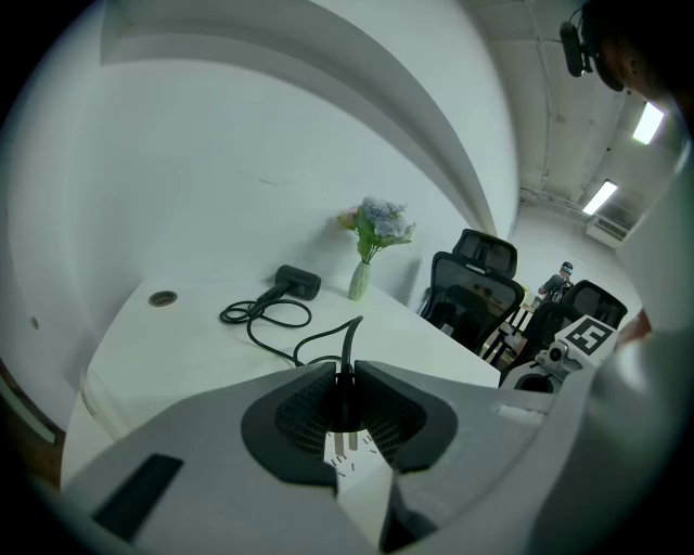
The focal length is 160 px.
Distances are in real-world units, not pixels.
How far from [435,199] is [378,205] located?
2.239ft

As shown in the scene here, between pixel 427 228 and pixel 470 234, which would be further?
pixel 427 228

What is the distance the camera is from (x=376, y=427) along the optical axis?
2.91 inches

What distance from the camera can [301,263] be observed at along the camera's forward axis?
0.535m

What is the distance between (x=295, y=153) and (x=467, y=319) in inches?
43.59

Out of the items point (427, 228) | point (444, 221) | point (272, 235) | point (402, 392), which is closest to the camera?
point (402, 392)

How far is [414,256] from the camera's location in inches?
36.53

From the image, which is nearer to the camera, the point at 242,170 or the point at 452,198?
the point at 242,170

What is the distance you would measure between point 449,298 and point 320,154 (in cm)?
97.1

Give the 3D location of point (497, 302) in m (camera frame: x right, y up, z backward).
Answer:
(0.756, -0.134, -0.649)

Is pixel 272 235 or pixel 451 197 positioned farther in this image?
pixel 451 197

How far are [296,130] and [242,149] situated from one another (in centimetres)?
15.7

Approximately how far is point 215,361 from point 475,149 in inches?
51.48

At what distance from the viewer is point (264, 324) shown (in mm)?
314

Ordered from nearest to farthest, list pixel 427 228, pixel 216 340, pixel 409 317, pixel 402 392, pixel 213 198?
pixel 402 392, pixel 216 340, pixel 213 198, pixel 409 317, pixel 427 228

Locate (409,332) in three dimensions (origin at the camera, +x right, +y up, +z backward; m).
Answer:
(0.179, -0.160, -0.440)

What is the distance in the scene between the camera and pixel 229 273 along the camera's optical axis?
0.411 metres

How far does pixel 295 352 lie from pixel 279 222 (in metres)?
0.355

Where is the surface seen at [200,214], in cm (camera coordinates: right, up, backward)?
(-36.7, 15.7, -31.4)

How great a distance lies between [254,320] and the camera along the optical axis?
1.030 feet

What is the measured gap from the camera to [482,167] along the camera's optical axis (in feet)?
2.404

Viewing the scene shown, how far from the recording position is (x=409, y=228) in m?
0.456

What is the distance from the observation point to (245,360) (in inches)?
8.76
